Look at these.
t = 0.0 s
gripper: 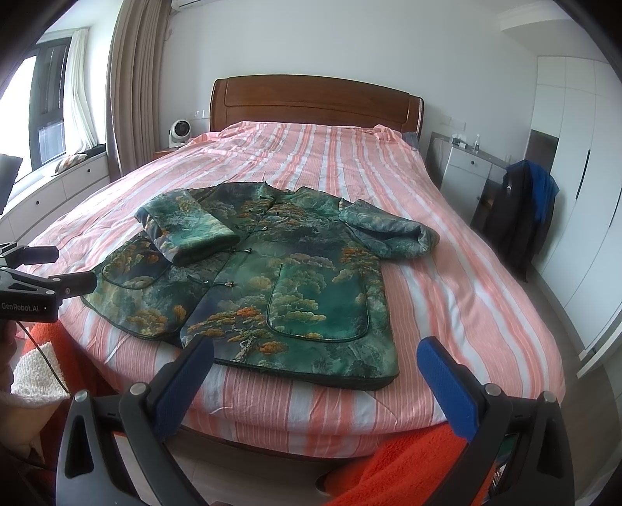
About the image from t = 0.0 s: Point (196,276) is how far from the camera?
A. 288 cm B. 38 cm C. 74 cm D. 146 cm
B
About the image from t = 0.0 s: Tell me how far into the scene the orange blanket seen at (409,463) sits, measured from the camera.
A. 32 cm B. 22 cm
B
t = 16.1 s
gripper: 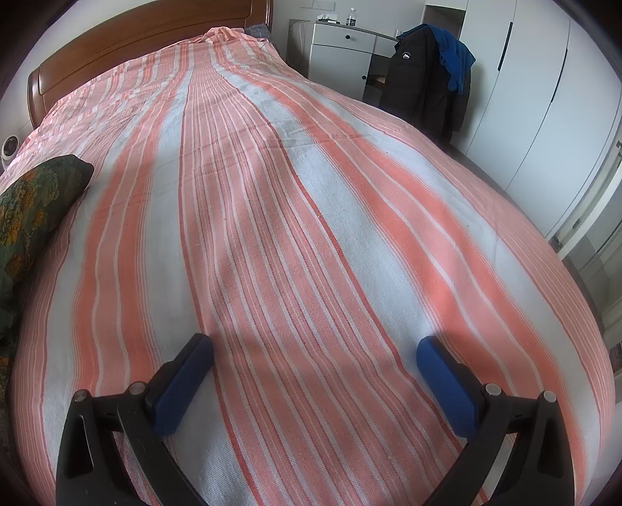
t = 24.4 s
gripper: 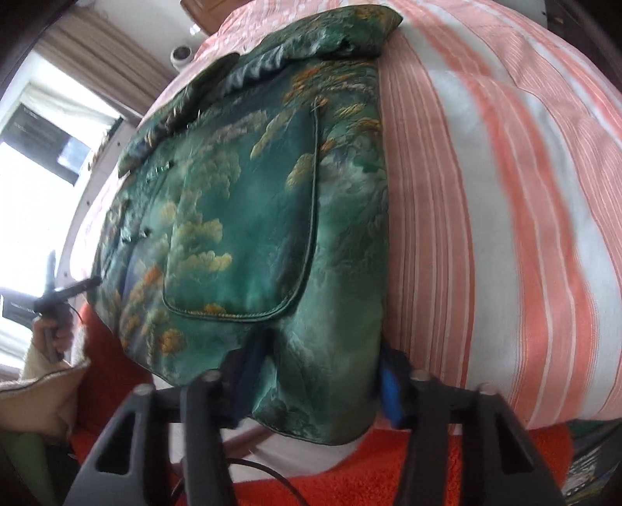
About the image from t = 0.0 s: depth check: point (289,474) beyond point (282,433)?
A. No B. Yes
B
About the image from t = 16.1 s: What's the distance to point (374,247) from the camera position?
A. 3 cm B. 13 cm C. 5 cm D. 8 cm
B
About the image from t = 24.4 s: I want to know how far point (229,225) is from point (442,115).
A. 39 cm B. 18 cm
B
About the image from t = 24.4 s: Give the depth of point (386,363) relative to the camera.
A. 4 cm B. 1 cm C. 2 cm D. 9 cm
D
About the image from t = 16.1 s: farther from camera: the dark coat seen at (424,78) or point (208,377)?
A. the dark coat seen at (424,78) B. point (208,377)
A
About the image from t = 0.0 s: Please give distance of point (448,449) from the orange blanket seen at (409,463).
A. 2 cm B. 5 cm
B
